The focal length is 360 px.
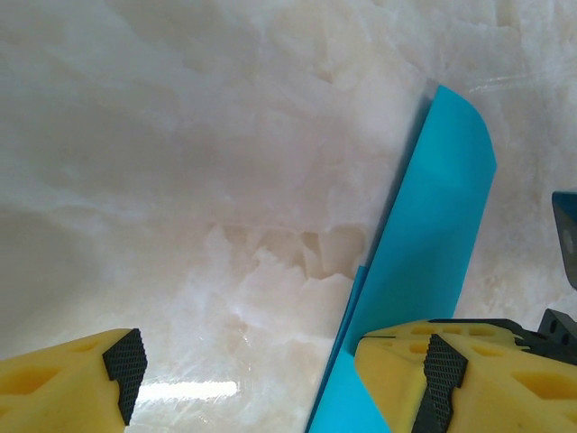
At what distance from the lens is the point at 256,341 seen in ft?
0.478

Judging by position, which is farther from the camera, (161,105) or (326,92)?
(326,92)

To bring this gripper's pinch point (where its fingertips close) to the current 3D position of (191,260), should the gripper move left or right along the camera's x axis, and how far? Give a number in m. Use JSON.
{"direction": "left", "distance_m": 0.033}

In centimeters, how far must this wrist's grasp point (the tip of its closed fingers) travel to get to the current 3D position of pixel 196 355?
5.3

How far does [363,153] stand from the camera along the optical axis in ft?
0.550

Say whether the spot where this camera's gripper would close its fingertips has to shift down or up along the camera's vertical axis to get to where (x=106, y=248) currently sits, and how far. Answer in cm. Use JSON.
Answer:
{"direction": "up", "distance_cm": 2.5}

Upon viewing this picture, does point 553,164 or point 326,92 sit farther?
point 553,164

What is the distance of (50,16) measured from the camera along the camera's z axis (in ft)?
0.312

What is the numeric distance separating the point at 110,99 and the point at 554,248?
0.370 meters

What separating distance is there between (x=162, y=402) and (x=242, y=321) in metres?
0.040

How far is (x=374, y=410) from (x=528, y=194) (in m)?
0.207

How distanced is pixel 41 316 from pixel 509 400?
0.118 metres

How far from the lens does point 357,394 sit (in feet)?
0.596

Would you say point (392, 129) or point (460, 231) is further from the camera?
point (460, 231)

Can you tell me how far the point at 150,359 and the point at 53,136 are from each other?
0.078 m

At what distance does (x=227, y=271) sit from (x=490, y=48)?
214mm

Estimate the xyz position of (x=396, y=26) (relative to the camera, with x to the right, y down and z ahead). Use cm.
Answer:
(5.5, -9.3, 17.0)

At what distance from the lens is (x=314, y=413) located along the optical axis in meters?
0.170

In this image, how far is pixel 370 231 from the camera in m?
0.177

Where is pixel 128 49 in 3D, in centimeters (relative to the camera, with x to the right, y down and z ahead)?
(-4.7, -5.2, 10.7)

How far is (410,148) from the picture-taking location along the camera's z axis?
186mm

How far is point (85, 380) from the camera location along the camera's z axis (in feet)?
0.228

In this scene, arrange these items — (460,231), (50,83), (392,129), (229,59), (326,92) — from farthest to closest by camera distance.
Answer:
(460,231), (392,129), (326,92), (229,59), (50,83)

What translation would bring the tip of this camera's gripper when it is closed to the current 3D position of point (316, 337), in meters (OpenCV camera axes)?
(0.015, 0.021, 0.071)

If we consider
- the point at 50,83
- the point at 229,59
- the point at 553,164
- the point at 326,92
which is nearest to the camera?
the point at 50,83

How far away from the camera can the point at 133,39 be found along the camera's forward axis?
0.107 meters

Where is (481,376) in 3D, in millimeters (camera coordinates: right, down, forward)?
(40, 31, 70)
